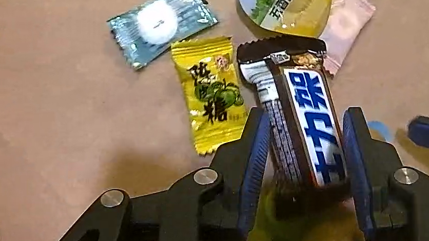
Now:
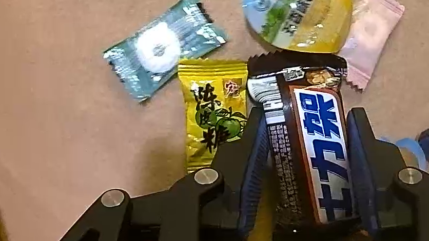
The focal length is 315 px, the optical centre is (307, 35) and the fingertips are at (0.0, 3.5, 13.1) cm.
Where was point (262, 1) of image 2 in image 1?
out of view
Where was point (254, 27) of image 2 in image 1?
[245, 11]
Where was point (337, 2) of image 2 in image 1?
out of view
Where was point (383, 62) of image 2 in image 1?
[354, 52]
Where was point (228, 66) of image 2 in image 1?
[220, 44]
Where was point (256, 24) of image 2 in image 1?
[246, 7]
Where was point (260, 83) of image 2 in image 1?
[251, 67]
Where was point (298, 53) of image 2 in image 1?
[283, 36]
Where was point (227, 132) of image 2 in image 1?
[224, 102]
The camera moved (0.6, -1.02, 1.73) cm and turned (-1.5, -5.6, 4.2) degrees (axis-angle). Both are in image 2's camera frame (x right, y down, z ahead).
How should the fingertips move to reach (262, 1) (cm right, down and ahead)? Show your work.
Match in image 1: out of view, so can't triangulate
Estimated depth ≈ 12.3 cm
Right of the camera = (x - centre x) * depth / focal length = (262 - 307) * 12.3 / 315 = -1.8 cm
Down from the camera = (y - centre y) * depth / focal length = (1 - 35) * 12.3 / 315 = -1.3 cm
Offset = (right, down, depth) - fingertips = (-1.8, -1.3, 12.3) - (0.0, 3.5, 13.1) = (-1.8, -4.8, -0.8) cm
Is that point where the fingertips would close? no
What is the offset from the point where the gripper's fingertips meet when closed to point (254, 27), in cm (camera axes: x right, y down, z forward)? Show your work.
Match in image 1: (245, 11)
Lens distortion: small
Without the rotation = (245, 11) rotated by (1.5, 5.6, -4.2) degrees = (274, 7)
Shift in x = 274 - 254 = 20 px
Pixels from centre = 274 - 307 = -33 px
Depth = (focal length * move right - pixels from centre * move ahead) / shift = (315 * 0.6 - (-33) * 1.73) / 20 = (189 - (-57.09)) / 20 = 246.09 / 20 = 12.3 cm
Right of the camera = (x - centre x) * depth / focal length = (254 - 307) * 12.3 / 315 = -2.1 cm
Down from the camera = (y - centre y) * depth / focal length = (27 - 35) * 12.3 / 315 = -0.3 cm
Offset = (right, down, depth) - fingertips = (-2.1, -0.3, 12.3) - (0.0, 3.5, 13.1) = (-2.1, -3.8, -0.8) cm
Is that point where the fingertips would close? no
